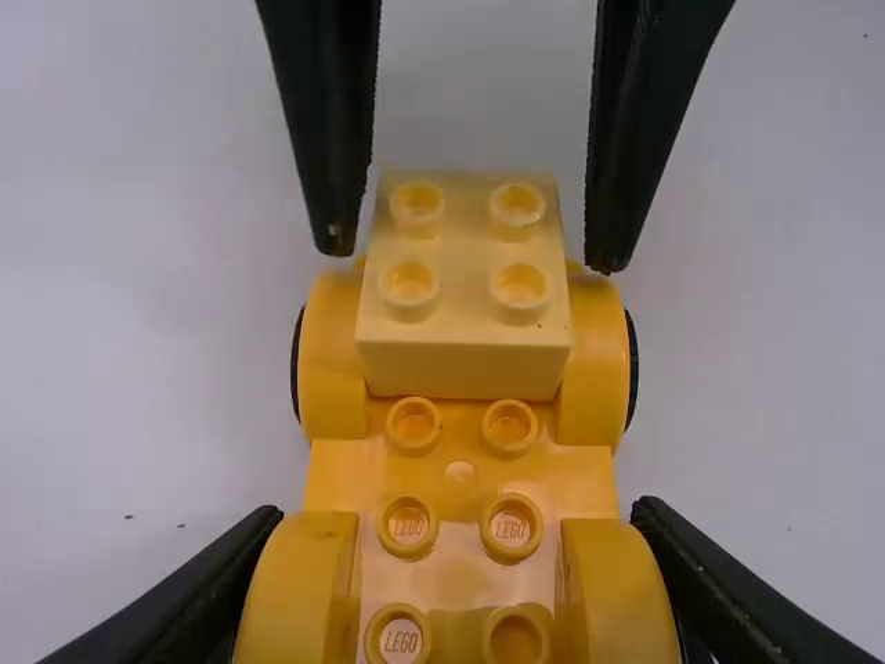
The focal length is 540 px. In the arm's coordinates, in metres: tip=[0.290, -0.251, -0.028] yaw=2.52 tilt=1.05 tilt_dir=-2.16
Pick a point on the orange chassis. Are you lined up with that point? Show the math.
Orange chassis: pixel (461, 475)
Where the gripper would land if lowered straight down: (457, 533)
Offset right in the image ~ 0.001 m
Offset up in the image ~ 0.007 m
Image right, in the arm's axes = (cos(yaw), sin(yaw)) = (cos(2.52), sin(2.52)) = (-0.813, 0.582)
Image up, in the arm's axes = (-sin(yaw), cos(yaw)) = (-0.582, -0.813)
Move = offset right * image right + offset up * image up = 0.001 * (-0.813, 0.582) + 0.007 * (-0.582, -0.813) = (-0.005, -0.005) m
New position = tip + move = (0.290, -0.251) + (-0.005, -0.005) = (0.285, -0.256) m
Length of the move = sqrt((-0.005)**2 + (-0.005)**2) = 0.007 m
Lined up (within 0.02 m)? 0.007 < 0.02, so yes
